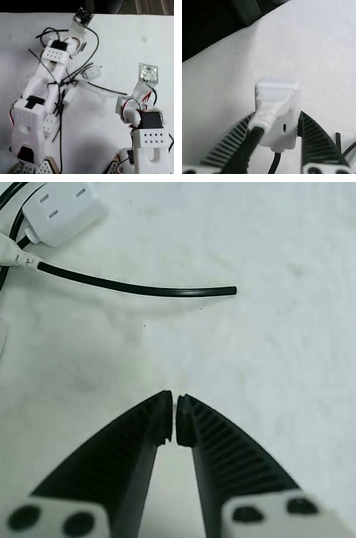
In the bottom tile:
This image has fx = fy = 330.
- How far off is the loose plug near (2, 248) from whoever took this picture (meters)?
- 0.217 m
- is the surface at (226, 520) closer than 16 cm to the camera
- Yep
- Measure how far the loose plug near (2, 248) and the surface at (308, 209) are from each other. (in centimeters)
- 19.3 cm
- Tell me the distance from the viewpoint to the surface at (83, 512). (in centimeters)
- 7.9 cm
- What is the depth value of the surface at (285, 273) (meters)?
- 0.205 m
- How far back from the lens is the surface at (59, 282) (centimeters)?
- 22.9 cm
